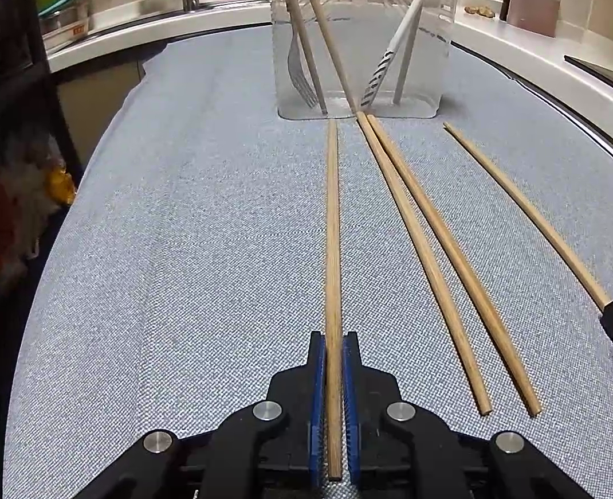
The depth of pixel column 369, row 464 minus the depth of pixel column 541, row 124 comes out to -0.216 m.
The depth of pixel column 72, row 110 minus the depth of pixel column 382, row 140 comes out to 0.401 m.
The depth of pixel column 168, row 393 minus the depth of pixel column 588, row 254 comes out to -0.041 m.
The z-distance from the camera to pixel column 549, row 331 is 0.125 m.
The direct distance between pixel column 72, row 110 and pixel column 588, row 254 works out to 0.925 m.
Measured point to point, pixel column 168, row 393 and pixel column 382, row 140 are 0.211 m apart.
